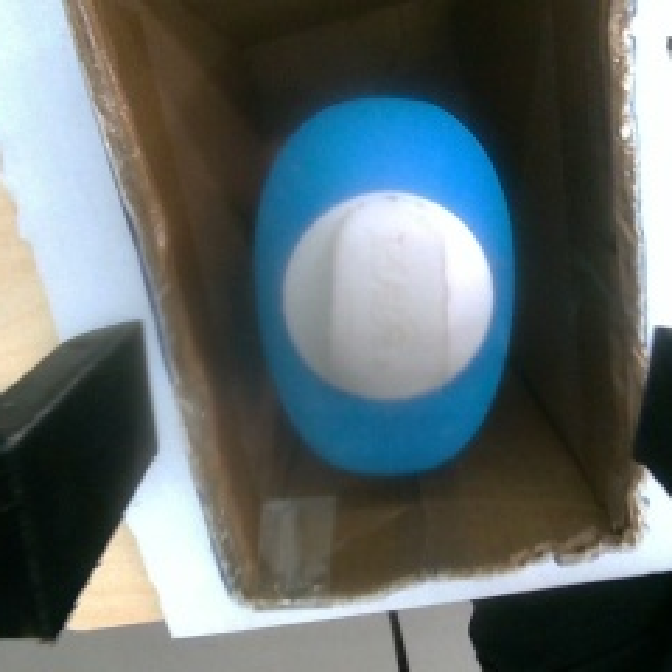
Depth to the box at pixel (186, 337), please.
Approximately 13.0 cm.
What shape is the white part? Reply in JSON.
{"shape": "round"}
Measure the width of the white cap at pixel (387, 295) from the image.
Approximately 3.2 cm.
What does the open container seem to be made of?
It seems to be made of brown cardboard.
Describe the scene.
A blue bottle-like object with a round white top sits inside an open cardboard box. The box rests on a white sheet over a light wooden surface, and dark gripper jaws show at the left and right edges.
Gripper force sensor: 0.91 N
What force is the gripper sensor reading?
0.91 N
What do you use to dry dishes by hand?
A dish towel
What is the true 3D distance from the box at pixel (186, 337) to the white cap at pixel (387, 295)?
Approximately 5.8 cm.
